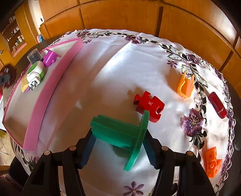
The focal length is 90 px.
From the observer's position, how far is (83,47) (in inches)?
8.75

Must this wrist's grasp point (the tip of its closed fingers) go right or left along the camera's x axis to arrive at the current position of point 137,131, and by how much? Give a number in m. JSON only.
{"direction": "right", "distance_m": 0.019}

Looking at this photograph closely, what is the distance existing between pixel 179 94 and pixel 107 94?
0.433 ft

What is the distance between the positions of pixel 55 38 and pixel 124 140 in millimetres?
645

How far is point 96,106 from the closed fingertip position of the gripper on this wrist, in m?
0.051

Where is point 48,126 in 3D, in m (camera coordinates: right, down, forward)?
(-0.120, 0.035, 0.122)

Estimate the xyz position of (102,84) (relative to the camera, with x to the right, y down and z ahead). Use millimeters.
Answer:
(-28, -36, 158)

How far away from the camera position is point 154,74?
6.68 inches

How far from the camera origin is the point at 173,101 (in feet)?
0.466

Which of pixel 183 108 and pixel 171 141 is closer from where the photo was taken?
pixel 171 141

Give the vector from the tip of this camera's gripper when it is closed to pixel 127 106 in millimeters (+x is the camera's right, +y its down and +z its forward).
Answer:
(12, -35, 12)

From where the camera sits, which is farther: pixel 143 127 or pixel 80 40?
pixel 80 40

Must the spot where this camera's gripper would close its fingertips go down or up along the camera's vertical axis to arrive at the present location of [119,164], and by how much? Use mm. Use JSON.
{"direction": "down", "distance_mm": 40}

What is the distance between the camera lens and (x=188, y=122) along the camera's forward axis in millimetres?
124

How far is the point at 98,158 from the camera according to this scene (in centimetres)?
10.7

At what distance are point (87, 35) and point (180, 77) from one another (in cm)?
35.9

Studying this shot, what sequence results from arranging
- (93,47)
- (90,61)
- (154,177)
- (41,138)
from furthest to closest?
(93,47), (90,61), (41,138), (154,177)

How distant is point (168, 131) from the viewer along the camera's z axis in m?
0.120

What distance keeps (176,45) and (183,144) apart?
1.065 feet

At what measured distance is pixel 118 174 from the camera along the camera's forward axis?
3.77 inches

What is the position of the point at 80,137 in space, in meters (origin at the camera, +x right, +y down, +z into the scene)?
(-0.055, 0.046, 0.119)

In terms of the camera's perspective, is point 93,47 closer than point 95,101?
No

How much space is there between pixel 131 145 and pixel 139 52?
21.3cm

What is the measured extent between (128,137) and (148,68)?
0.148 meters

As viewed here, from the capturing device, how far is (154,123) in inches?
5.01

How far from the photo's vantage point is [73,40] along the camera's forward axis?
20.5 cm

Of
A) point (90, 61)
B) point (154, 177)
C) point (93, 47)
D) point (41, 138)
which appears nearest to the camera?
point (154, 177)
